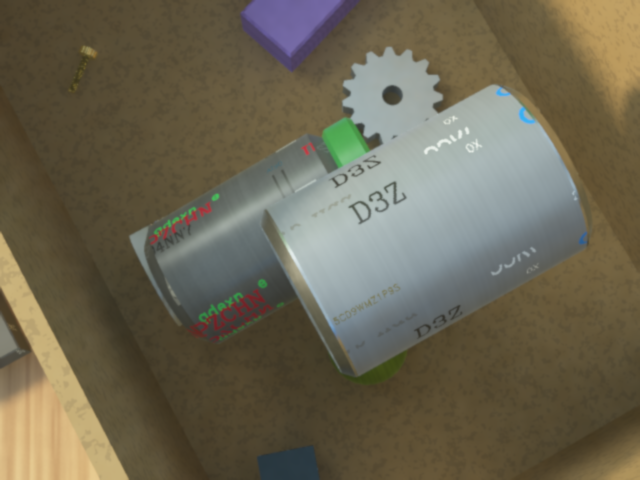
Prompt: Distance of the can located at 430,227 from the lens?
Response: 40.6 cm.

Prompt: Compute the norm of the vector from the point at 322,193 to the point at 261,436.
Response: 19.5 cm.

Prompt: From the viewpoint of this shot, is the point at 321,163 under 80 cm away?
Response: Yes.

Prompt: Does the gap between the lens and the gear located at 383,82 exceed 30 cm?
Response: Yes.

